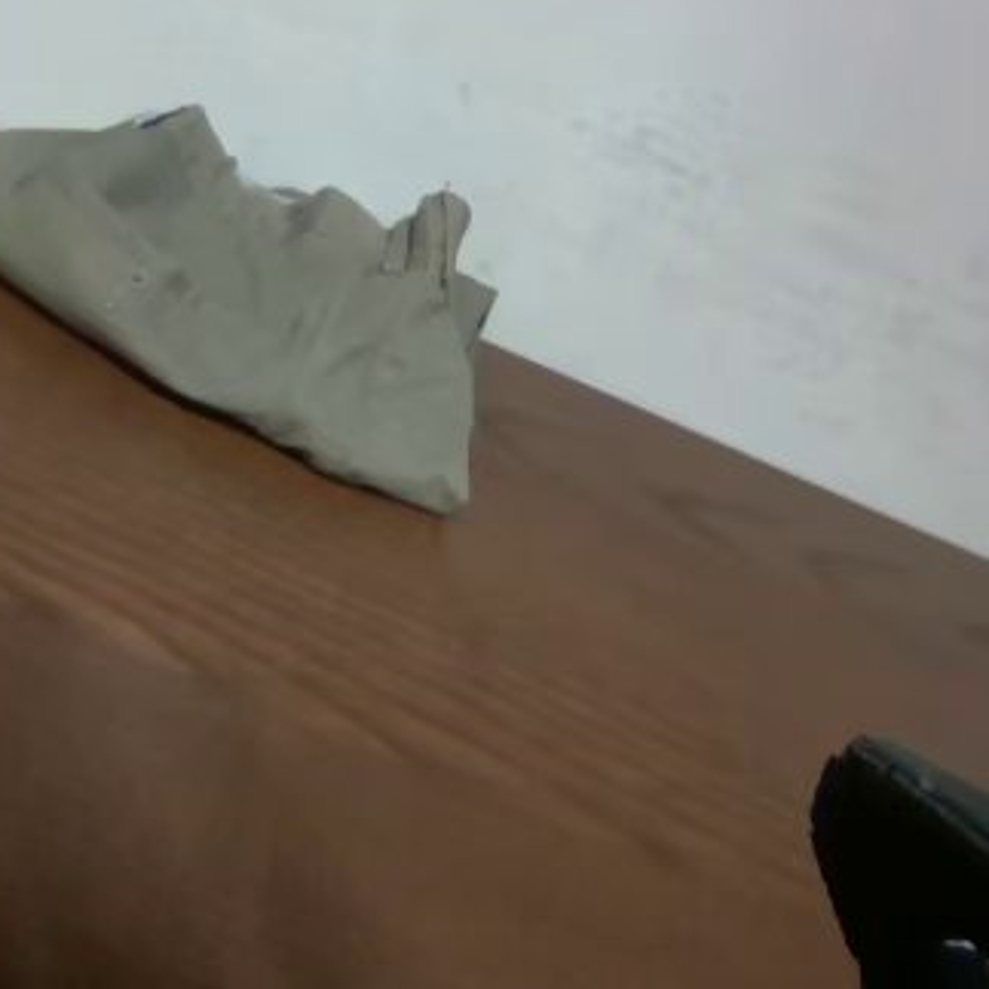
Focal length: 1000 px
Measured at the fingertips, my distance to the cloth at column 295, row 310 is 15.0 in.
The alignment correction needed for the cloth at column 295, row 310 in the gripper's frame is 1.2 in left and 3.0 in down.
